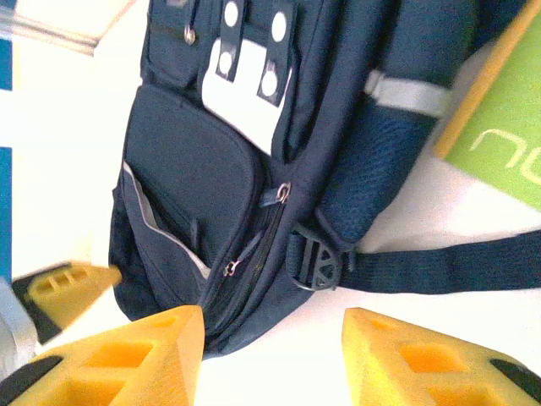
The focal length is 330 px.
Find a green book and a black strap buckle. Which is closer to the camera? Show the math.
Green book: at (491, 139), depth ≈ 15.5 cm
Black strap buckle: at (319, 270), depth ≈ 17.6 cm
Compare the depths: 15.5 < 17.6
Closer to the camera: green book
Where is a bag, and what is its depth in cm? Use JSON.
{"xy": [284, 116], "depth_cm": 19.6}
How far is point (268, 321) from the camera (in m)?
0.226
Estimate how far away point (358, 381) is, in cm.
7.9
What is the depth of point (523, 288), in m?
0.147
